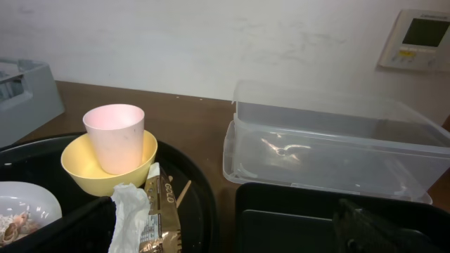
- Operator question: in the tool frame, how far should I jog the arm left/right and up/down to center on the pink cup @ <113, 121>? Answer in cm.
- left: 16 cm / down: 6 cm
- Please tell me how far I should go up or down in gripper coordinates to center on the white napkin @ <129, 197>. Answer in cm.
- down: 8 cm
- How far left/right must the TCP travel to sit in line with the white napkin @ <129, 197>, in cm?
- left: 9 cm
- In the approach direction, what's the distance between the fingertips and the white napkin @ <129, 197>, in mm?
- 99 mm
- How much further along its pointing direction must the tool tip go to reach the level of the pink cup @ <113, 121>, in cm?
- 23 cm
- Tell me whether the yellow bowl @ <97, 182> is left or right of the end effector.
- left
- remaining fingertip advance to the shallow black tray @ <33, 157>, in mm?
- 227 mm
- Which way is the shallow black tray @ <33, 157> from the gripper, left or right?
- left
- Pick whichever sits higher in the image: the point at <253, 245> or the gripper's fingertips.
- the gripper's fingertips
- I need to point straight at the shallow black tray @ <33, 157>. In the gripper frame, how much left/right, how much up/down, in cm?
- left: 30 cm / down: 12 cm
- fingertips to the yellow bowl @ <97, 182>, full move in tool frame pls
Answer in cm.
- left: 15 cm / down: 10 cm / forward: 14 cm
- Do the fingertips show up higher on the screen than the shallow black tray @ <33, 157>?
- no
